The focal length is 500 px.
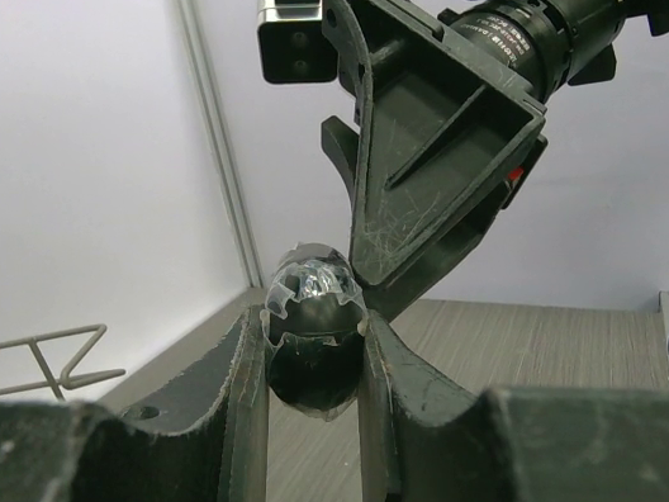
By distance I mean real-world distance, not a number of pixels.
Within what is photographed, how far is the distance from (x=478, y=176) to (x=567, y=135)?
597 mm

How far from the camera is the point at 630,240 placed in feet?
2.29

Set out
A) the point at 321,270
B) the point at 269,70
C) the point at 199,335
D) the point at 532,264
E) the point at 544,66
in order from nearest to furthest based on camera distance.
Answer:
the point at 321,270 < the point at 544,66 < the point at 269,70 < the point at 532,264 < the point at 199,335

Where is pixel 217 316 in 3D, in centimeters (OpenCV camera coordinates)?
(-21.9, 12.2, 92.5)

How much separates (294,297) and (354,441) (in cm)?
46.9

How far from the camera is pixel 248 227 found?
3.351 ft

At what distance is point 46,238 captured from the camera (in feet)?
2.25

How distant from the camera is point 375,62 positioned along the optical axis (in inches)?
7.26

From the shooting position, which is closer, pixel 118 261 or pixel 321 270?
pixel 321 270

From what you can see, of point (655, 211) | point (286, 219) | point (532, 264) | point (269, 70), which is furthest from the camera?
point (286, 219)

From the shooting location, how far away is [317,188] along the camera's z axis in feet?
2.97

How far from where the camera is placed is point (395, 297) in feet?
0.69

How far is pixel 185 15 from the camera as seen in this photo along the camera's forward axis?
34.44 inches

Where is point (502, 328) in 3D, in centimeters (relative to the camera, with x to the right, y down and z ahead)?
(23.5, 10.9, 69.7)

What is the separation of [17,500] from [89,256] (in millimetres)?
795

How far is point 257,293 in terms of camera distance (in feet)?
3.27

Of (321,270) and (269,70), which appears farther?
(269,70)

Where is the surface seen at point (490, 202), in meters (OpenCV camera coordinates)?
(0.067, -0.021, 0.213)

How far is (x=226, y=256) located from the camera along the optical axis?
1.01 meters

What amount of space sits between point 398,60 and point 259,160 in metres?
0.78

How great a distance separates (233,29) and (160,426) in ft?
2.99

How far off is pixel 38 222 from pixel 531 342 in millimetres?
685

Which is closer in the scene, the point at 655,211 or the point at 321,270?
the point at 321,270
